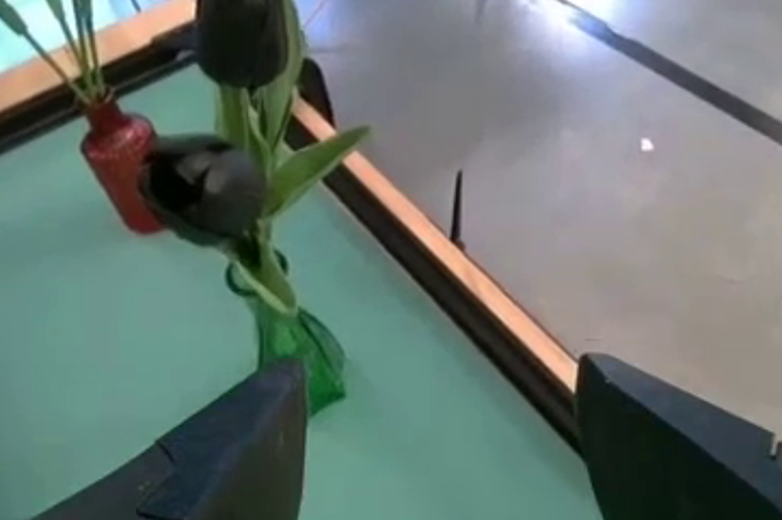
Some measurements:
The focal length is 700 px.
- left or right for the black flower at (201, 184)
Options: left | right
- left
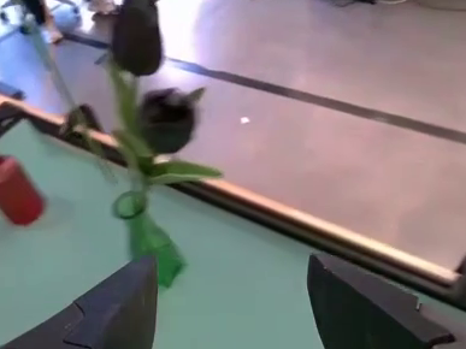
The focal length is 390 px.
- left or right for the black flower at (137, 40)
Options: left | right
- left
